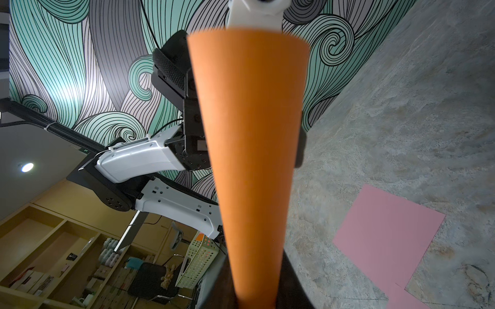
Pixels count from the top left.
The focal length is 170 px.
Prompt: distance left right from fingers to the pink paper @ (x=389, y=228)?
Response: 200 millimetres to the right

Prompt: the depth at the pink paper @ (x=389, y=228)?
Response: 255 millimetres

